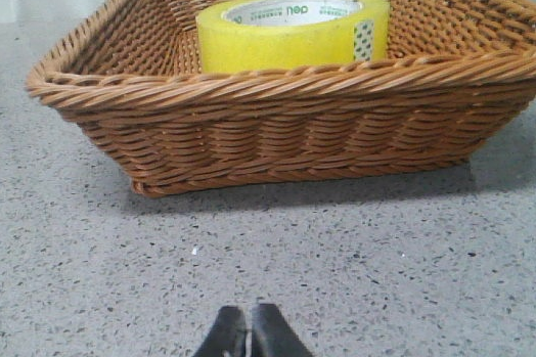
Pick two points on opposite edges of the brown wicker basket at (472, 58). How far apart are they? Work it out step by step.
Physical size: about 20.6 cm
Opposite edges: (34, 96), (534, 96)
Size in pixels = 534 - 34 = 500 px
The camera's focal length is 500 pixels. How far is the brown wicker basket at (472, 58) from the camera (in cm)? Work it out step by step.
Depth = focal length * physical size / size in pixels = 500 * 20.6 / 500 = 20.6 cm
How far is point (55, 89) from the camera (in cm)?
20.5
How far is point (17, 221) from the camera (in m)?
0.254
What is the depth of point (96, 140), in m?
0.230
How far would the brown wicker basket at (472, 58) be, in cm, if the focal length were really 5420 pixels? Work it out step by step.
Depth = focal length * physical size / size in pixels = 5420 * 20.6 / 500 = 223.3 cm
